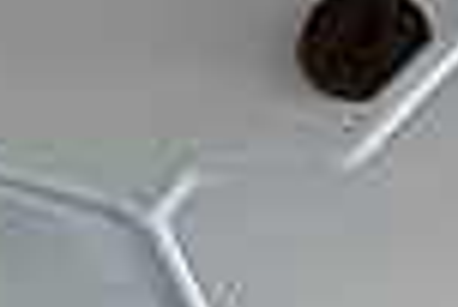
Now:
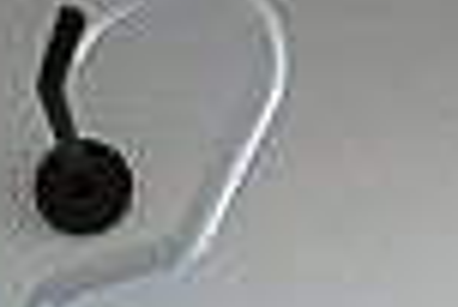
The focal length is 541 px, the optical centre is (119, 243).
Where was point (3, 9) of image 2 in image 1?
out of view
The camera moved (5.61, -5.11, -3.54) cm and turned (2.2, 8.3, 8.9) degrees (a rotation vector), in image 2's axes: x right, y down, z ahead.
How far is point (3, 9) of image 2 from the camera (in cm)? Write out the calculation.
Match in image 1: out of view, so can't triangulate
Depth by eye ≈ 23.9 cm
